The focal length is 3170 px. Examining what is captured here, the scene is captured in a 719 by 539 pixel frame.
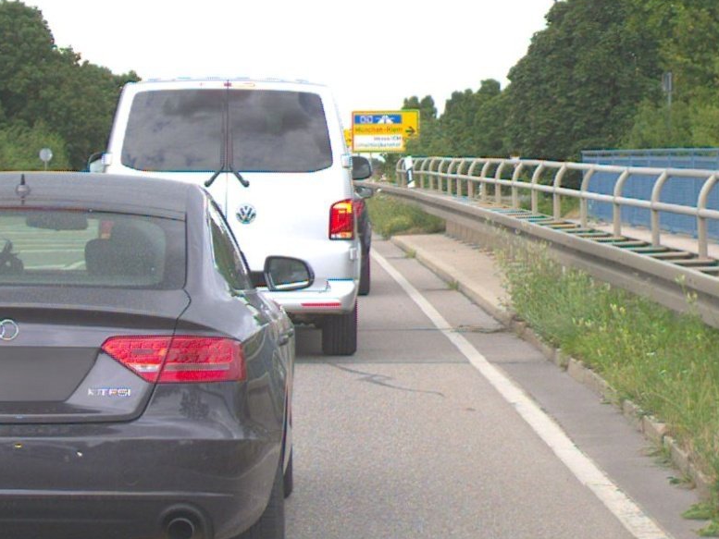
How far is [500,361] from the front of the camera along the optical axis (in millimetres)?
21919

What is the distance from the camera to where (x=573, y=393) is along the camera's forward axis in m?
19.5

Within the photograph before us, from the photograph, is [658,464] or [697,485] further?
[658,464]

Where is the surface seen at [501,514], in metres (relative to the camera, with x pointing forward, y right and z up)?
(13.09, 0.58, -1.00)

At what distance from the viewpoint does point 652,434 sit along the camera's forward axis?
16649 millimetres

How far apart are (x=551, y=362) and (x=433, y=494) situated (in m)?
8.06

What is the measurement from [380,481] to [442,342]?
32.5 feet

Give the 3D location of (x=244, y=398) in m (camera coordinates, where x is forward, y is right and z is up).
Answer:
(9.74, -0.35, -0.39)

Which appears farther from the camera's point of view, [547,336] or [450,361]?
[547,336]

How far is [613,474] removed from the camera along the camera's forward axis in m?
14.7

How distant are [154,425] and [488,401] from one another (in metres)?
9.29

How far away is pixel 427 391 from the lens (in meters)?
19.5

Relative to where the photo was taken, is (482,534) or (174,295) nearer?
(174,295)

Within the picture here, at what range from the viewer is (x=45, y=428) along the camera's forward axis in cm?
963

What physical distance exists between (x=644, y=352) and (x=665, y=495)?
196 inches

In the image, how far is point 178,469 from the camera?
953cm

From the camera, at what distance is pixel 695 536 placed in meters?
12.4

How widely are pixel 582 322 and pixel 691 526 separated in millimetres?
8798

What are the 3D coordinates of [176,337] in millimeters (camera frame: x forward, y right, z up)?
(9712, -560, -209)

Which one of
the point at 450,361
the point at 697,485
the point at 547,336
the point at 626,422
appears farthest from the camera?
the point at 547,336

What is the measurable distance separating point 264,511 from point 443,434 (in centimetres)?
686

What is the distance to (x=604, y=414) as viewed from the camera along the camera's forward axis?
1791 centimetres

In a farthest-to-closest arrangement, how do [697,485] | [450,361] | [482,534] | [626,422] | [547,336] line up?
[547,336], [450,361], [626,422], [697,485], [482,534]
